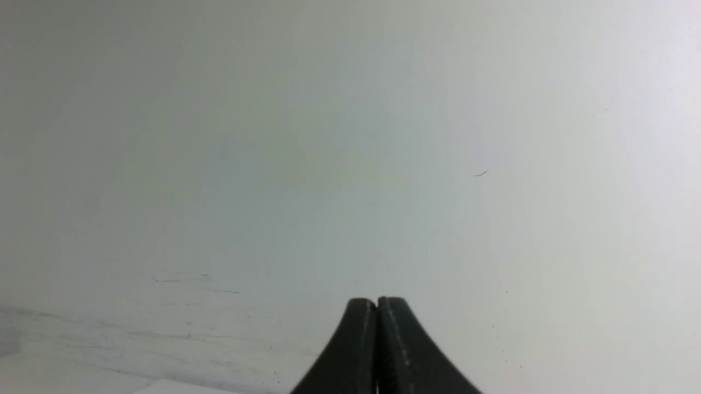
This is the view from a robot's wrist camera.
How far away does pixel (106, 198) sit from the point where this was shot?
About 30.4 in
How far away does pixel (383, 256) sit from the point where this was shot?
About 27.4 in
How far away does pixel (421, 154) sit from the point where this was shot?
About 26.3 in
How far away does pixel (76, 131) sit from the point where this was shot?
About 29.9 in
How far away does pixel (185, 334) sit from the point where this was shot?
About 31.1 in
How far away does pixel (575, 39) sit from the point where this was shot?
About 24.0 in
